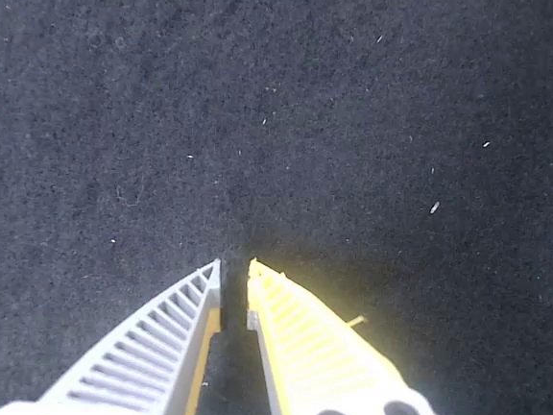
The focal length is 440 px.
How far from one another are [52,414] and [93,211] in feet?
0.25

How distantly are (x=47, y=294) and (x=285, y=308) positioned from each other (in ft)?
0.26

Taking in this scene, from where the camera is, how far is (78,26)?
14.0 cm

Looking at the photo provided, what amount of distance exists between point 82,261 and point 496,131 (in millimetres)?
137

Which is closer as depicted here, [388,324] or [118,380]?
[118,380]

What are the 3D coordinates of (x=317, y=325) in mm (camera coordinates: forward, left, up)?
(98, -9, -26)

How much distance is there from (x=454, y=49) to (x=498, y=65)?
15mm

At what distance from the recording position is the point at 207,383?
0.439 ft

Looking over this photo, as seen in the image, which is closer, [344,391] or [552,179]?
[344,391]

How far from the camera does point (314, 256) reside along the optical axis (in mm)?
137

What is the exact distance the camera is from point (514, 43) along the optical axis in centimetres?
14.2

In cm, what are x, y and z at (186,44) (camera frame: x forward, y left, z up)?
(14.0, 2.9, 5.2)

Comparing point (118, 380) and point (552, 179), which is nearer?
point (118, 380)

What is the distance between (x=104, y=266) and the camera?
13.6 cm

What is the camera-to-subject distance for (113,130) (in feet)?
0.45

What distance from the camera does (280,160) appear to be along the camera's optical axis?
139 mm

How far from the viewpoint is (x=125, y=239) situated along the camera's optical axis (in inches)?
5.36

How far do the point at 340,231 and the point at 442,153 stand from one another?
41 mm

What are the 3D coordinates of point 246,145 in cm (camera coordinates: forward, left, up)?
(13.9, 1.0, 2.0)

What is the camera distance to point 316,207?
0.14m

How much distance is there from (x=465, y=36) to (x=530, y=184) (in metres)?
0.05
